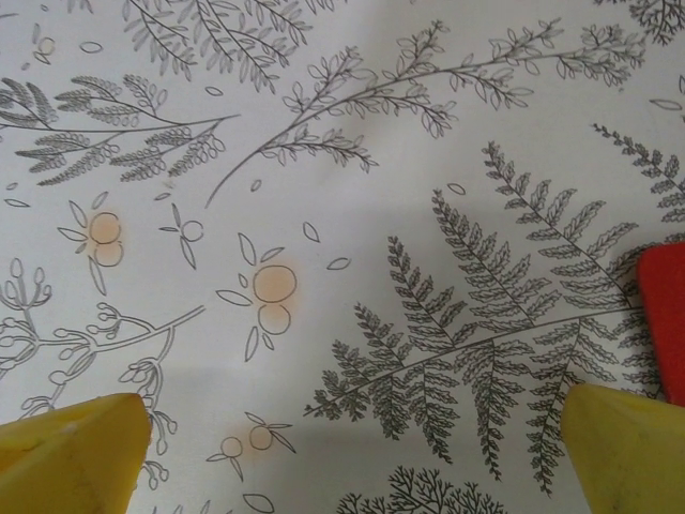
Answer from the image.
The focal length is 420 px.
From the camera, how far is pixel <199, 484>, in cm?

11.8

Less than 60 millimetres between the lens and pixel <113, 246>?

No

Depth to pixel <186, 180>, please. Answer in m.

0.128

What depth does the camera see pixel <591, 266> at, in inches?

4.3

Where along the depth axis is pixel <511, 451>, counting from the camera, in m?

0.108

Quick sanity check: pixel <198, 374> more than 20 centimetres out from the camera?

No

